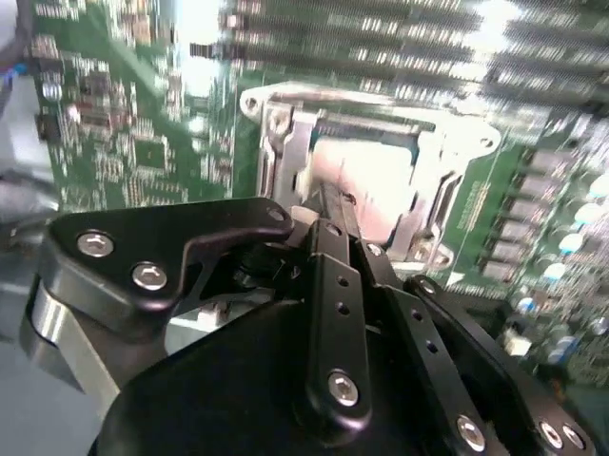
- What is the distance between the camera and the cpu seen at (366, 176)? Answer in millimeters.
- The cpu seen at (366, 176) sits about 154 millimeters away.
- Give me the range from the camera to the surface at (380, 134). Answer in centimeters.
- The camera is 14.7 centimeters from the surface at (380, 134).
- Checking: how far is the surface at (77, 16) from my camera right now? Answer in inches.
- I'd estimate 5.8 inches.
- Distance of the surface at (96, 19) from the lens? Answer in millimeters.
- I'd estimate 147 millimeters.
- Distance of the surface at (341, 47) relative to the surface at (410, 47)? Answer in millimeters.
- Roughly 25 millimeters in a straight line.
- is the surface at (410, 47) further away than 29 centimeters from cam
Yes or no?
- No
